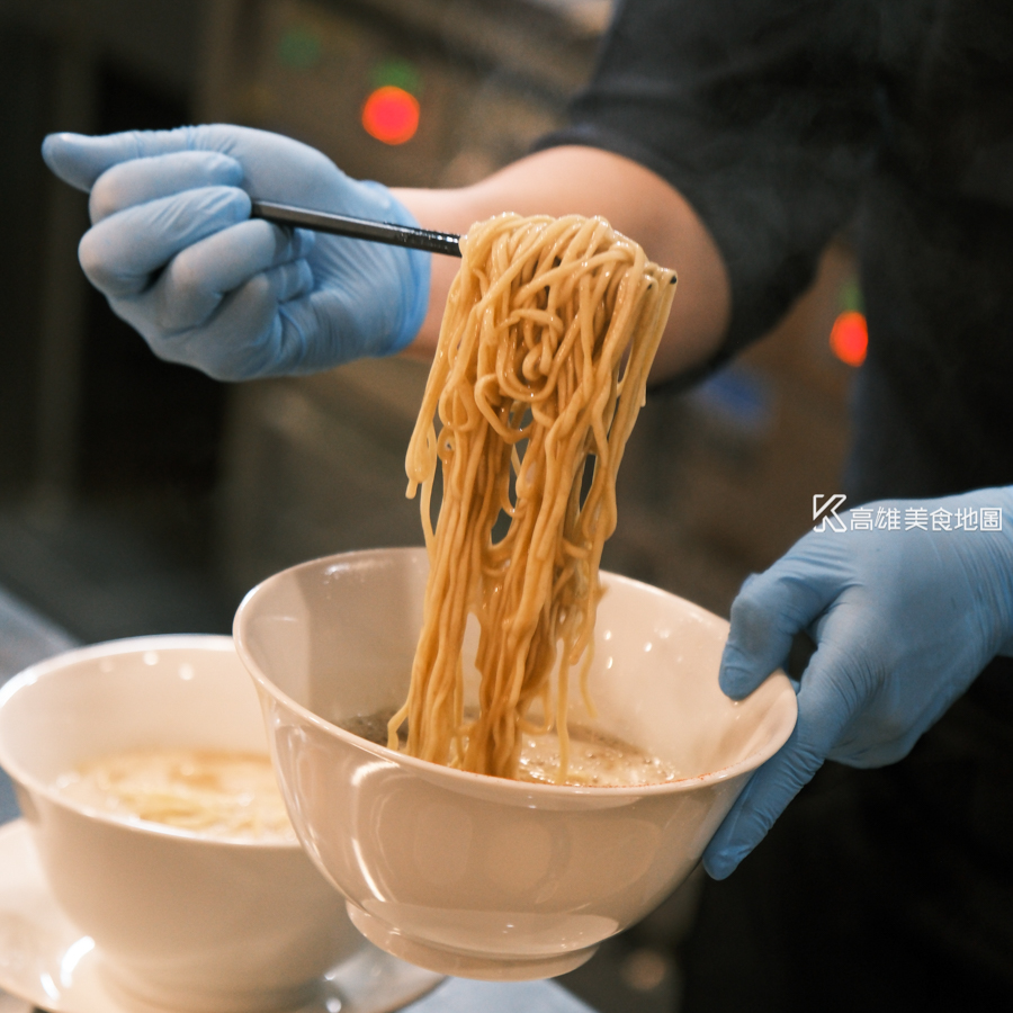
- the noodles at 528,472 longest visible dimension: 20.0 cm
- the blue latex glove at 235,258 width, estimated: 10.2 cm
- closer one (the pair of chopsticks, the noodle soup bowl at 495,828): the noodle soup bowl
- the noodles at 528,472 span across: 7.4 cm
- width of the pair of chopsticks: 0.7 cm
